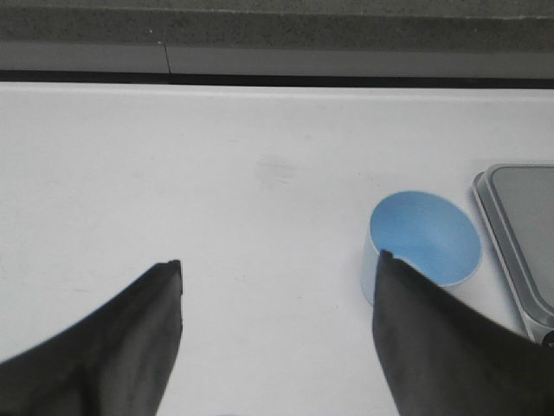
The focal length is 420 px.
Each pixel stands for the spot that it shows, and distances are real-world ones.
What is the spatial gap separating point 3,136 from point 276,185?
286 millimetres

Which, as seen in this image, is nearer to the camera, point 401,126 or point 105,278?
point 105,278

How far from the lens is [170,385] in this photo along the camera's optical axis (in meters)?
0.301

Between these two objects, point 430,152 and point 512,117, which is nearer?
point 430,152

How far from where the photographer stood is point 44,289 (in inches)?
13.42

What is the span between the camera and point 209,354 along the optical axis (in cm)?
31.4

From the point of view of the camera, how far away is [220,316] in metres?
0.333

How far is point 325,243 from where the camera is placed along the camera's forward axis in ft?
1.237

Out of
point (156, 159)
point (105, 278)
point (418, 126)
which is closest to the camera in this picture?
point (105, 278)

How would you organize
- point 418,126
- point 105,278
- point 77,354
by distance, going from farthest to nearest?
point 418,126, point 105,278, point 77,354

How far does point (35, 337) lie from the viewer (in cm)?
31.7

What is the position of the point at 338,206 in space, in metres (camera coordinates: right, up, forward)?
(0.057, -0.017, 0.403)

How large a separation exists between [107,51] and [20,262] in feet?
0.794

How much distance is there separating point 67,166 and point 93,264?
118 millimetres

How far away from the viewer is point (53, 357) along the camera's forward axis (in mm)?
68

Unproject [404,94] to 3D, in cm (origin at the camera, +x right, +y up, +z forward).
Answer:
(15.1, 11.1, 50.6)

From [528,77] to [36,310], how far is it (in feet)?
1.873

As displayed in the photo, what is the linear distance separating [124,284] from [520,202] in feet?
1.114

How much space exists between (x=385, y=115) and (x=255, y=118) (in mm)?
148

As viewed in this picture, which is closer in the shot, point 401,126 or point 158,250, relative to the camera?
point 158,250

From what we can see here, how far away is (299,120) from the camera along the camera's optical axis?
0.474 m

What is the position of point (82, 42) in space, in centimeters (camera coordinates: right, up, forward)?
(-20.9, 15.6, 45.8)

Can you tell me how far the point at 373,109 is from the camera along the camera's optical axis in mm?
489
